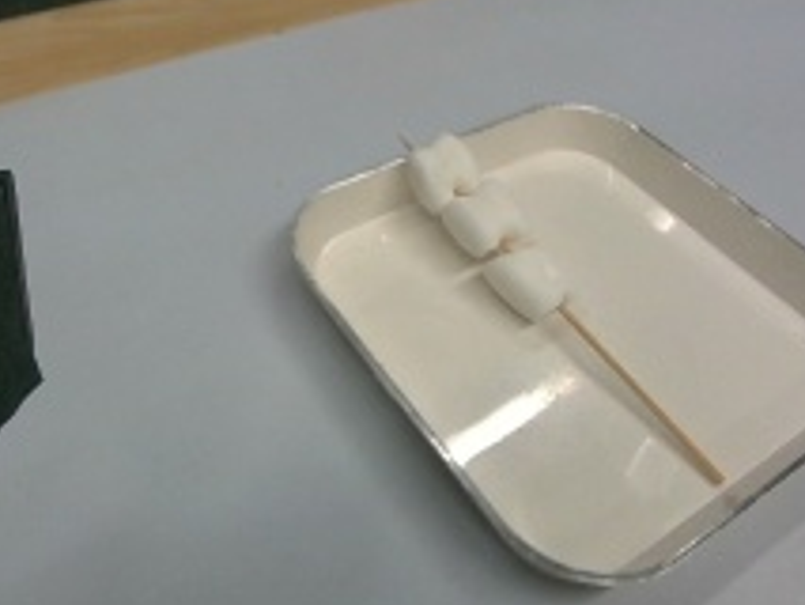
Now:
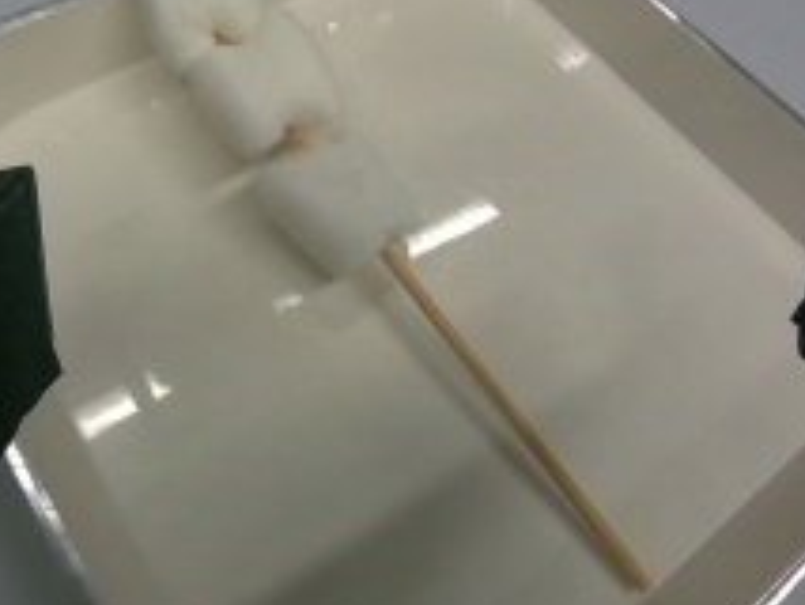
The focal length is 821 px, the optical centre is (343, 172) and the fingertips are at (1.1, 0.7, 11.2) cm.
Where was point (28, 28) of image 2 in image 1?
[352, 184]
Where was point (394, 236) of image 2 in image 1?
[567, 298]
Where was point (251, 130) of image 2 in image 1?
[483, 240]
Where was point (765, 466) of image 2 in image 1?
[792, 431]
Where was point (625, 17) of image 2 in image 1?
[687, 187]
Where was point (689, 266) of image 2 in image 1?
[741, 328]
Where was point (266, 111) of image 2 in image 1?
[491, 229]
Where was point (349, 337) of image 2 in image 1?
[542, 355]
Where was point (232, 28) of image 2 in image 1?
[465, 187]
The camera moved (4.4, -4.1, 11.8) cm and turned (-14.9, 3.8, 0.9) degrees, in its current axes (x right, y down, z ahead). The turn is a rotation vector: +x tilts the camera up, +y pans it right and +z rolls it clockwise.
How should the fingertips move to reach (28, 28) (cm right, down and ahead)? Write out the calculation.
Match in image 1: (352, 184)
Lens distortion: small
Without the rotation = (352, 184) rotated by (14.9, -3.8, -0.9) degrees = (295, -34)
Shift in x = 295 - 28 = 267 px
Pixels from centre = 295 - 343 = -48 px
Depth = (focal length × move right - pixels from centre × move ahead) / shift = (821 × 4.4 - (-48) × 11.8) / 267 = (3612.4 - (-566.4)) / 267 = 4178.8 / 267 = 15.7 cm
Right of the camera = (x - centre x) × depth / focal length = (28 - 343) × 15.7 / 821 = -6.0 cm
Down from the camera = (y - centre y) × depth / focal length = (28 - 172) × 15.7 / 821 = -2.8 cm
Offset = (right, down, depth) - fingertips = (-6.0, -2.8, 15.7) - (1.1, 0.7, 11.2) = (-7.1, -3.5, 4.5) cm
Between the fingers? no
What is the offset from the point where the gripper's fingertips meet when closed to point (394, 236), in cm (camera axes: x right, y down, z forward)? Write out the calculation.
Match in image 1: (567, 298)
Lens distortion: small
Without the rotation = (567, 298) rotated by (14.9, -3.8, -0.9) degrees = (508, 80)
Shift in y = 80 - 236 = -156 px
Pixels from centre = 80 - 172 = -92 px
Depth = (focal length × move down - pixels from centre × move ahead) / shift = (821 × (-4.1) - (-92) × 11.8) / (-156) = (-3366.1 - (-1085.6)) / (-156) = -2280.5 / (-156) = 14.6 cm
Right of the camera = (x - centre x) × depth / focal length = (394 - 343) × 14.6 / 821 = 0.9 cm
Down from the camera = (y - centre y) × depth / focal length = (236 - 172) × 14.6 / 821 = 1.1 cm
Offset = (right, down, depth) - fingertips = (0.9, 1.1, 14.6) - (1.1, 0.7, 11.2) = (-0.2, 0.4, 3.4) cm
Between the fingers? no
